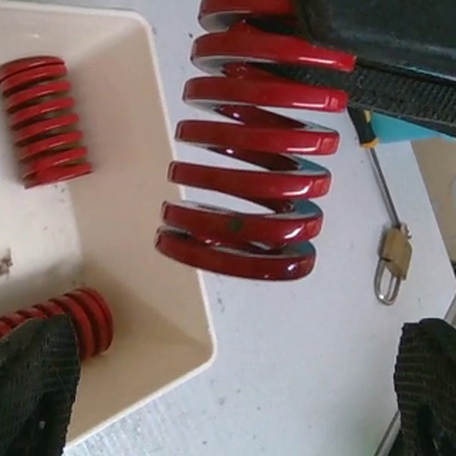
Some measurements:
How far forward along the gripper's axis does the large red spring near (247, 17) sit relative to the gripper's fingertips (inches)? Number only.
0.6
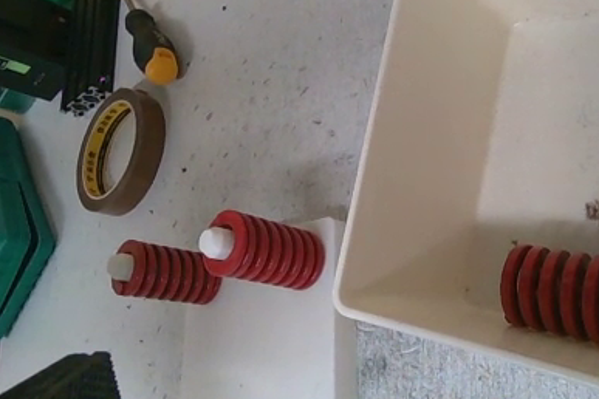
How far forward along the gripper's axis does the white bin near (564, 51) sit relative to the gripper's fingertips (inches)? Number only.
6.9
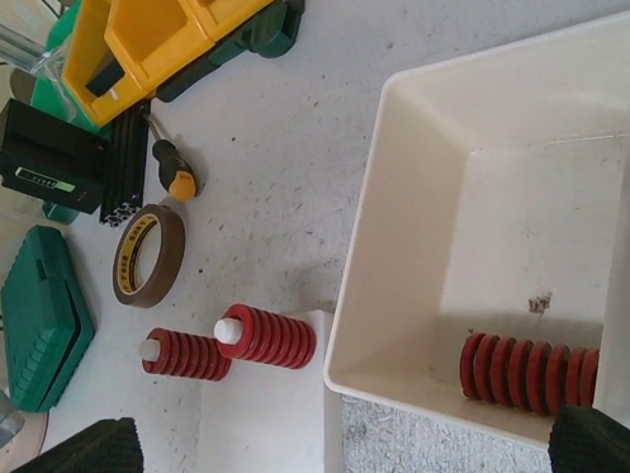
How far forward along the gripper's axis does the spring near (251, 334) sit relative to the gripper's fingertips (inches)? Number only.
5.7
